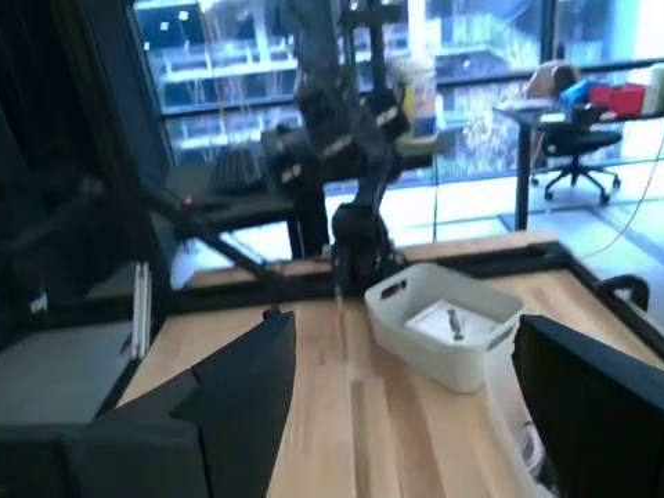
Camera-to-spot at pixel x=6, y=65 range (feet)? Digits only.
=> 7.3
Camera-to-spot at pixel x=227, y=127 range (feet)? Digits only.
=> 11.6
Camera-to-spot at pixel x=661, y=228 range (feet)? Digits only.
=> 9.3
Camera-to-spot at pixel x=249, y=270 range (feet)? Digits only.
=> 2.7
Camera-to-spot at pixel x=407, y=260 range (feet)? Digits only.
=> 2.7
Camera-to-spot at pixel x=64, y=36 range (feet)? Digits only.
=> 2.1
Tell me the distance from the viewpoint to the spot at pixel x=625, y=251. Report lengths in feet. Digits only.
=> 8.6
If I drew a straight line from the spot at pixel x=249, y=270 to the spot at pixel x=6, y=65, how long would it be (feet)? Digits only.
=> 7.2
